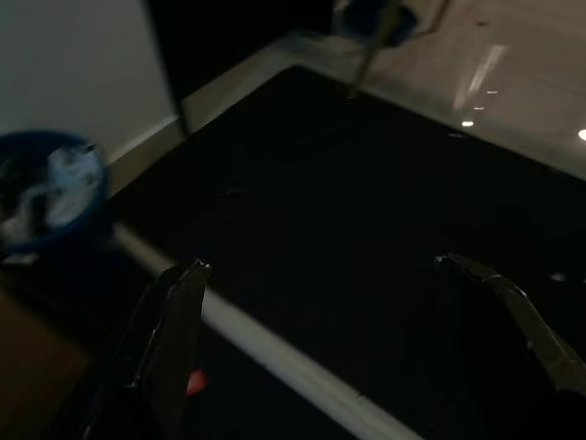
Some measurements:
<question>Which is farther from the spot the photo was taken from, the surface at 13,198 or the surface at 137,230?</question>
<answer>The surface at 137,230.</answer>
<question>how far away is the surface at 153,65 from the camera in this shot
In centimeters, please. Round it.</question>
<answer>About 101 cm.</answer>
<question>Seen from the camera, which is farther off, the surface at 326,418 or the surface at 129,10?</question>
<answer>The surface at 129,10.</answer>
<question>Of the surface at 389,413 and the surface at 517,324, which one is farther from the camera?</question>
<answer>The surface at 389,413.</answer>
